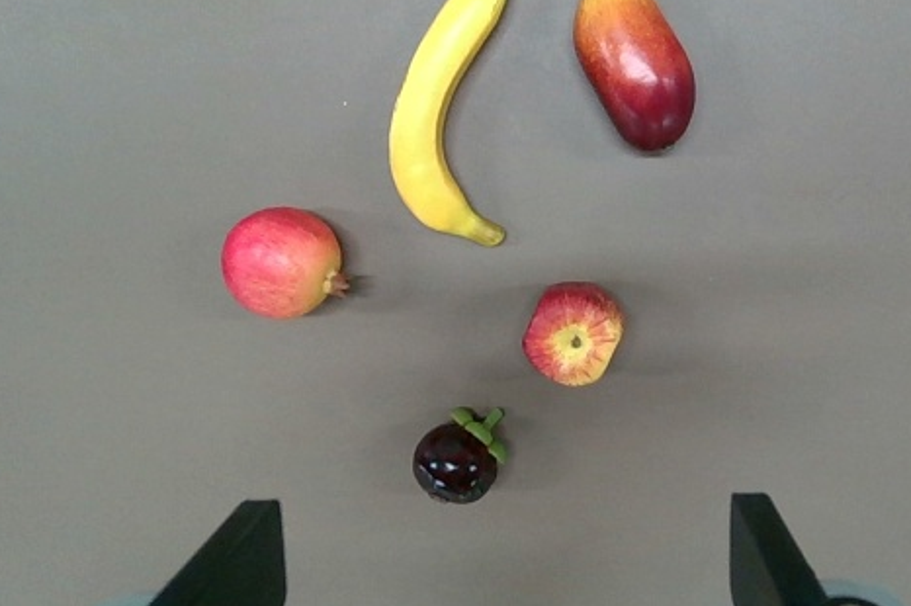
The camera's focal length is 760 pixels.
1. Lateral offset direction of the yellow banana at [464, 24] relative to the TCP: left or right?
left
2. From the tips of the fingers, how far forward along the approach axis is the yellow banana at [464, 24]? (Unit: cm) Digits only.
35.3
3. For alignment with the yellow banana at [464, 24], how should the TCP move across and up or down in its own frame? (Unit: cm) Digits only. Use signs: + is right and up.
(-5.3, 16.6)
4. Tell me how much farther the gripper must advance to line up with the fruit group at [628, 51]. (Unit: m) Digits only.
0.328
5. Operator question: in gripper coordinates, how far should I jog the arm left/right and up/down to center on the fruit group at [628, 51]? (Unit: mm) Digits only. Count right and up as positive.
(53, 145)
